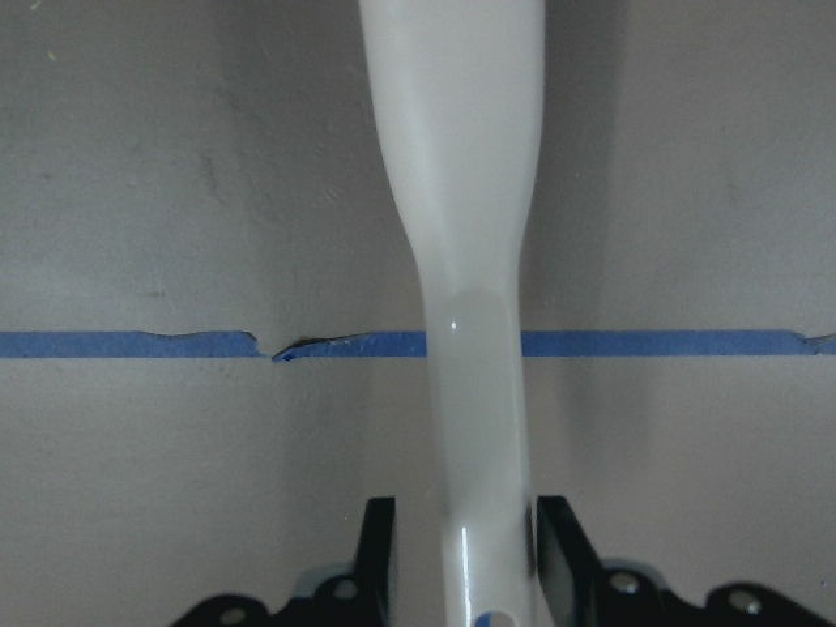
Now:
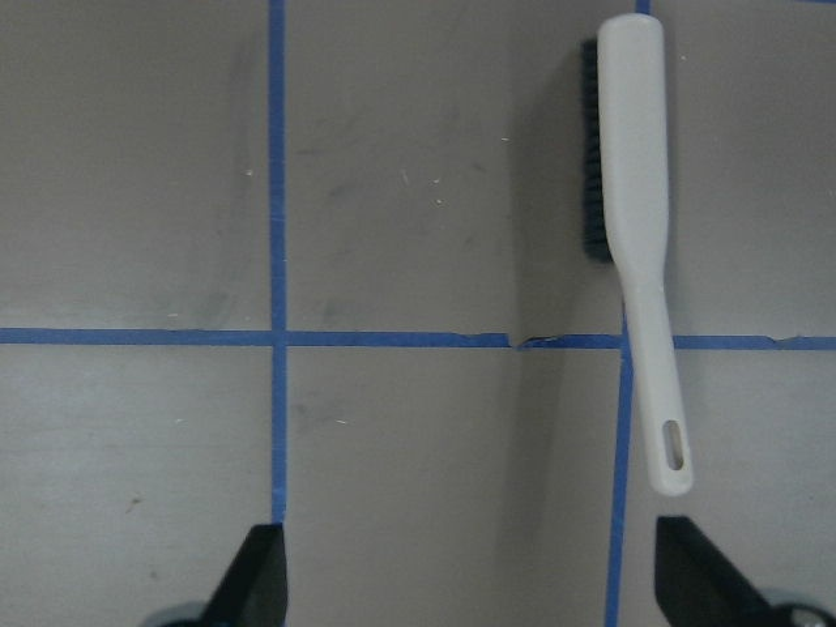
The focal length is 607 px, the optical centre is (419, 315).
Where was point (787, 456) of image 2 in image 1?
[792, 526]
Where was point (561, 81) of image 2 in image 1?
out of view
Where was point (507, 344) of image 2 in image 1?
[252, 350]
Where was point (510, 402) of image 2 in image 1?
[271, 448]
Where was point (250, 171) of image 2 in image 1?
out of view
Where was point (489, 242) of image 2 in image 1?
[178, 146]
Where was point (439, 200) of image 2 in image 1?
[43, 51]
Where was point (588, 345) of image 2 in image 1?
[416, 350]
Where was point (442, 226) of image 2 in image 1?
[63, 113]
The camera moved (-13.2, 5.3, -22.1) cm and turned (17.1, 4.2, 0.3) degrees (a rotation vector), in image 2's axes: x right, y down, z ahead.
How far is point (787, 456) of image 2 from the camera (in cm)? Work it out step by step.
Match in image 1: (792, 526)
Lens distortion: small
Corrected for the turn = (792, 526) rotated by (-17.1, -4.2, -0.3) degrees = (790, 742)
Disparity in y = 742 - 456 = 286 px
Pixels from centre = 742 - 315 = 427 px
Depth = (focal length * move down - pixels from centre * move ahead) / disparity = (607 * 5.3 - 427 * (-22.1)) / 286 = (3217.1 - (-9436.7)) / 286 = 12653.8 / 286 = 44.2 cm
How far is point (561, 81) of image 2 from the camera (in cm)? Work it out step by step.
Match in image 1: out of view, so can't triangulate
Depth by eye ~ 39.7 cm
